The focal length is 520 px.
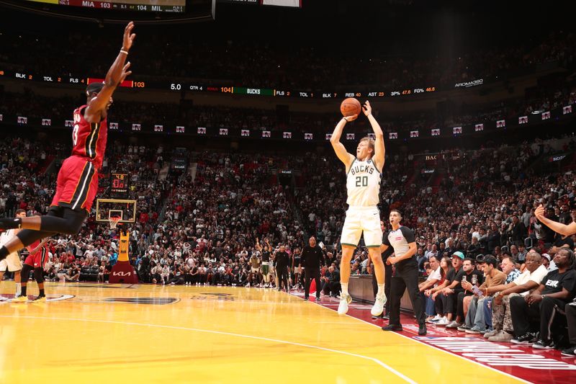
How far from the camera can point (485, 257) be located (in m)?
8.53

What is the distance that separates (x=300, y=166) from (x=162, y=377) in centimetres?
3477

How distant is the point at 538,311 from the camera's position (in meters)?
7.00

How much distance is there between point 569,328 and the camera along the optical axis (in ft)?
19.9

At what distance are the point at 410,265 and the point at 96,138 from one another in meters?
4.87

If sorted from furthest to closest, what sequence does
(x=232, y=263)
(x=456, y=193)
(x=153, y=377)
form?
(x=456, y=193)
(x=232, y=263)
(x=153, y=377)

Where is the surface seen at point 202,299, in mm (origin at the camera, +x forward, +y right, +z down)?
(13562, -2239, 2816)

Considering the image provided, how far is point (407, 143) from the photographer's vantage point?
1549 inches

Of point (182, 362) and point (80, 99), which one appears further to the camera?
point (80, 99)

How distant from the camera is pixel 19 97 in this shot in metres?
36.4

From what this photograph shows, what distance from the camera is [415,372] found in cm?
460

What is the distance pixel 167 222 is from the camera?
95.2 ft

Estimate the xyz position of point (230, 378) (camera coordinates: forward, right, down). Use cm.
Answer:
(417, -47, 150)

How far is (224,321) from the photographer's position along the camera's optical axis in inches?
327

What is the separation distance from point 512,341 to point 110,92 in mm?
6019

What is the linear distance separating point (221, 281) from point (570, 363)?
19810 mm

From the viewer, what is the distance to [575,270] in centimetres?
662

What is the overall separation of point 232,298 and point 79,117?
9506 millimetres

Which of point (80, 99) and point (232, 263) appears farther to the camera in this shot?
point (80, 99)

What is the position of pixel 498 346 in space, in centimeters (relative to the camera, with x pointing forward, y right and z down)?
(667, 272, 199)

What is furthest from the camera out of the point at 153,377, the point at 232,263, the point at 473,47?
the point at 473,47

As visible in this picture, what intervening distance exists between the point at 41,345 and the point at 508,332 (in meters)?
6.00
